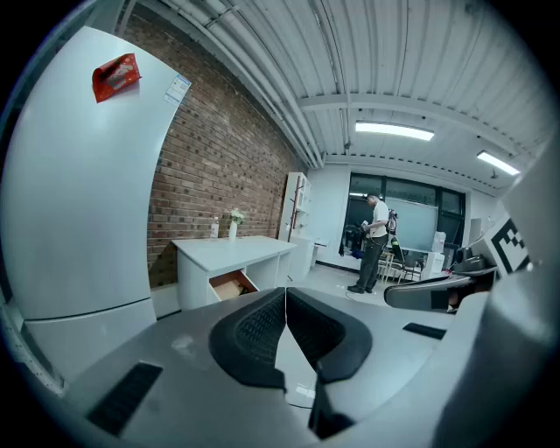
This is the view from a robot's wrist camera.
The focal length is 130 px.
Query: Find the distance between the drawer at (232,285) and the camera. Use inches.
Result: Somewhere near 33.8 inches.
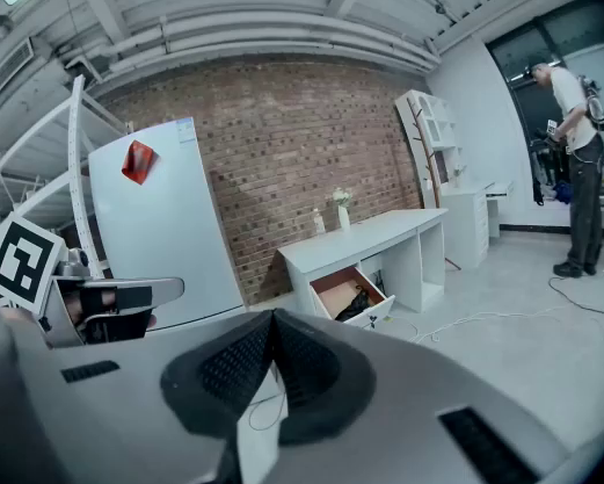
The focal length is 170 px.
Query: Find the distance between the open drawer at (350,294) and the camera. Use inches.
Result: Somewhere near 37.5 inches.
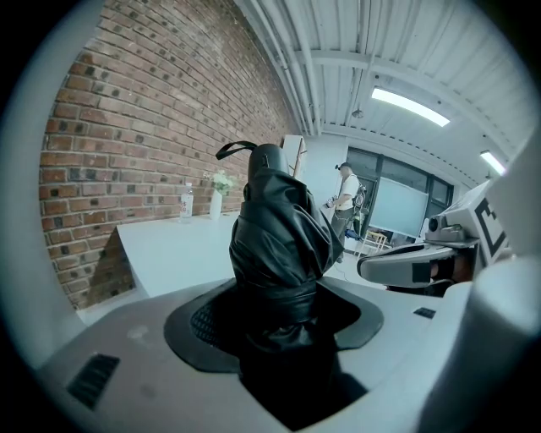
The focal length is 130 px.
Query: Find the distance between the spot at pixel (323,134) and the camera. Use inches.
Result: Somewhere near 103.0 inches.
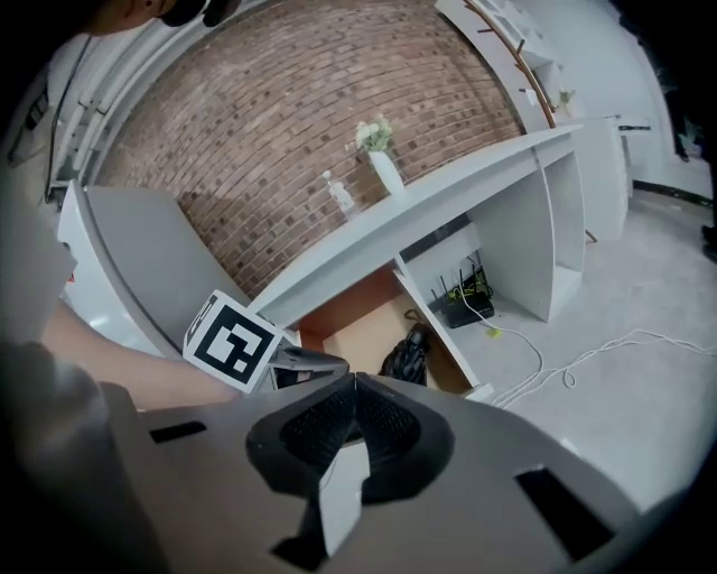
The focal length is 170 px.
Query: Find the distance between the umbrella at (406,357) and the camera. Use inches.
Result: Somewhere near 11.7 inches.
